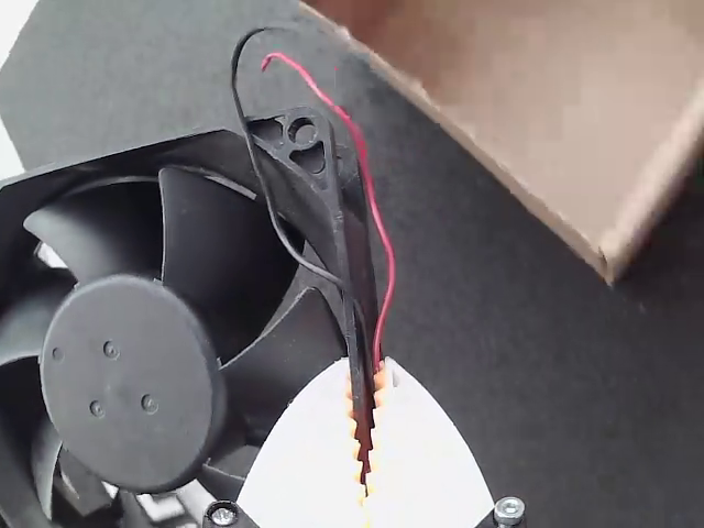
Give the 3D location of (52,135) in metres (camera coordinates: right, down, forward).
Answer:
(-0.246, -0.113, 0.413)

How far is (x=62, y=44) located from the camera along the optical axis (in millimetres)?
424

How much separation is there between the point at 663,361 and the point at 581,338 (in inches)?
1.63

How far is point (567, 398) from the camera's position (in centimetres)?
25.1

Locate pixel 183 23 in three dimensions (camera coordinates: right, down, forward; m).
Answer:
(-0.119, -0.170, 0.358)

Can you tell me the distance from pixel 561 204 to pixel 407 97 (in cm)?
9.2

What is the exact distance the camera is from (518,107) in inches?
10.58

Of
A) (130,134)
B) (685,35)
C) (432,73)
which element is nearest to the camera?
(685,35)

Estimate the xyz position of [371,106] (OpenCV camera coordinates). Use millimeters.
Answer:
(6, -87, 299)

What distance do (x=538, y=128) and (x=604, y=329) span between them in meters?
0.097

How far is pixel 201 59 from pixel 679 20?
28.3 cm

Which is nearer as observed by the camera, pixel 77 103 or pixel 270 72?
pixel 270 72

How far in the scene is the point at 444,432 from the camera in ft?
0.409

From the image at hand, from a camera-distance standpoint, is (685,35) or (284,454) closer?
(284,454)

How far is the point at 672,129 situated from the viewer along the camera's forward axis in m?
0.237

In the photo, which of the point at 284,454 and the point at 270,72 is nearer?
the point at 284,454

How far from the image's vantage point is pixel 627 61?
246 millimetres

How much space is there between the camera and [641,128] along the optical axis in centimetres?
24.3

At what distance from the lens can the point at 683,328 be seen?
0.231 meters

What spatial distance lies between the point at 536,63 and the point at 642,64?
0.181 feet

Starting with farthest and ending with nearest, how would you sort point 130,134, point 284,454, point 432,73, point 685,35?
point 130,134 > point 432,73 > point 685,35 > point 284,454

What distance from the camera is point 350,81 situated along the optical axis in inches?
12.01

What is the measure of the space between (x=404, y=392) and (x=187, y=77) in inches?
11.39
